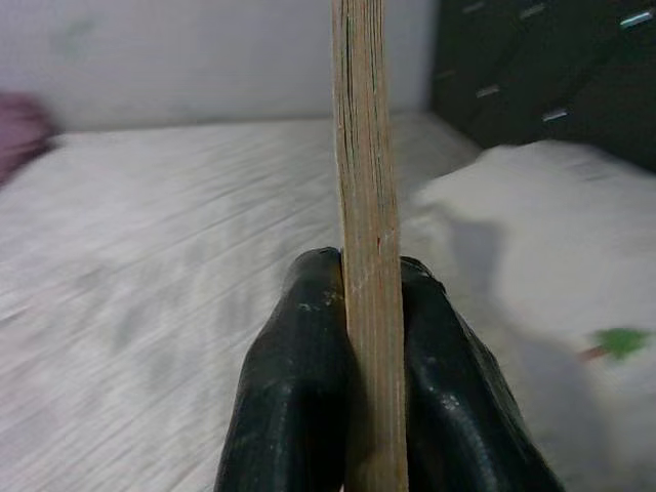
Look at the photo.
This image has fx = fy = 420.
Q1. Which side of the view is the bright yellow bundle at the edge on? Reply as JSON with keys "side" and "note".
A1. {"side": "left", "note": "the bundle at the edge is a dull purple-pink, not bright yellow"}

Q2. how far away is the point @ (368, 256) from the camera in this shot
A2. 68 mm

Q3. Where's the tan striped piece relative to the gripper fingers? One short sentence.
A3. It's between the two black fingers.

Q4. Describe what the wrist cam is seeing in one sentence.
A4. Two black gripper fingers hold a thin tan piece with a layered, striped edge upright over a pale, blurry surface, with a white wall and a dark panel behind.

